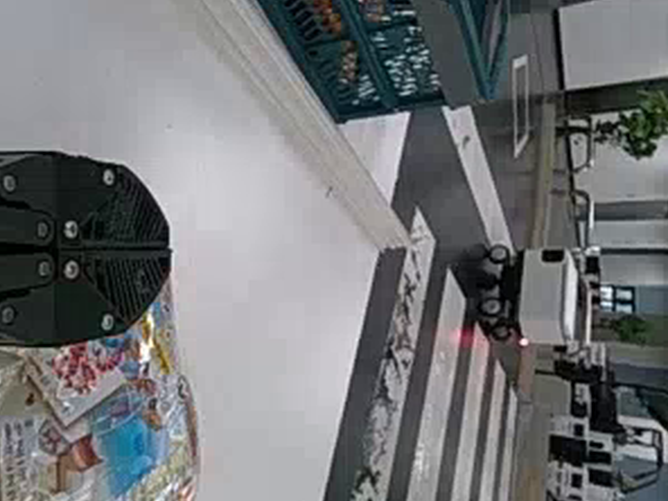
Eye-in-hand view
Range to the point at [472, 192]? Report lengths in metres. Digits only.
Answer: 4.00
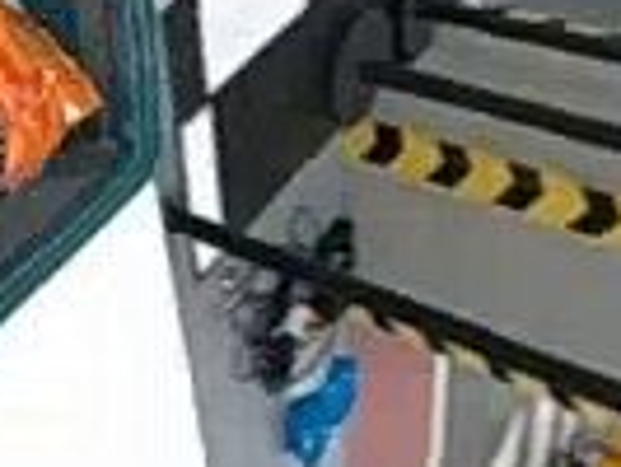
Range to the point at [221, 431]? Report lengths in metres. Digits only.
Answer: 2.71
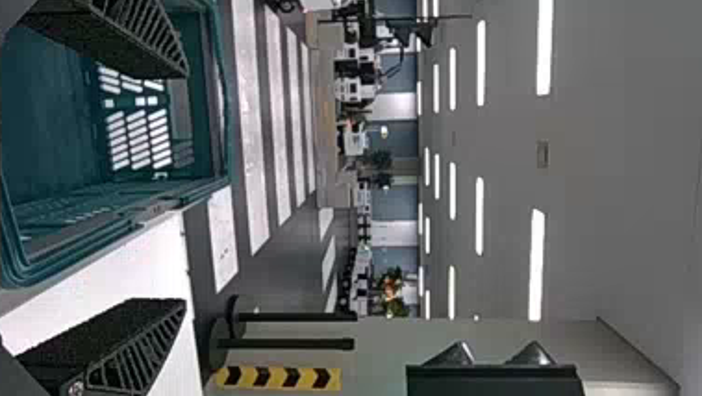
Range to the point at [689, 84]? Report lengths in metres. Digits only.
Answer: 2.15
